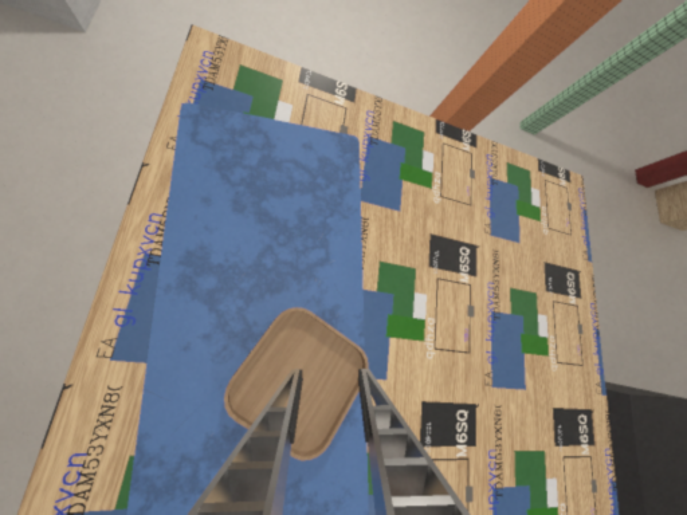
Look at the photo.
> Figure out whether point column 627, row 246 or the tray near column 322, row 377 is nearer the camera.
The tray near column 322, row 377 is closest.
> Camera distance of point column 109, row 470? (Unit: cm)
Estimated at 22.4 cm.
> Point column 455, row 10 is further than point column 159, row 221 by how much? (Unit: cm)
Estimated 162.4 cm.
